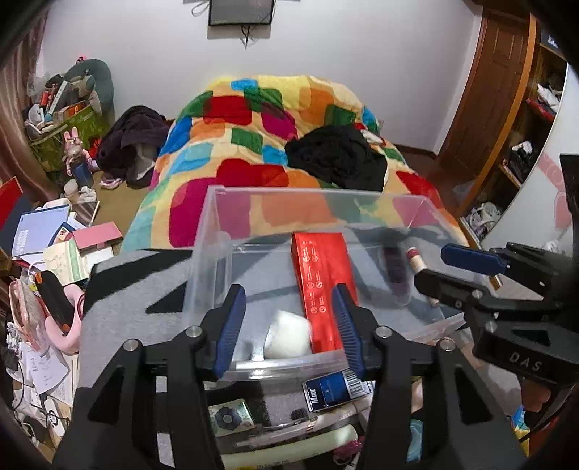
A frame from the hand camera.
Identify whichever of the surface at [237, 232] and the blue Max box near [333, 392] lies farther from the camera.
The surface at [237, 232]
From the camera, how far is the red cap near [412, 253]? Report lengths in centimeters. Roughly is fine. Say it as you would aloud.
Twenty-five centimetres
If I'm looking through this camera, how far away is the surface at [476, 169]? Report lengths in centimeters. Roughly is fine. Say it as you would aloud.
One hundred forty-eight centimetres
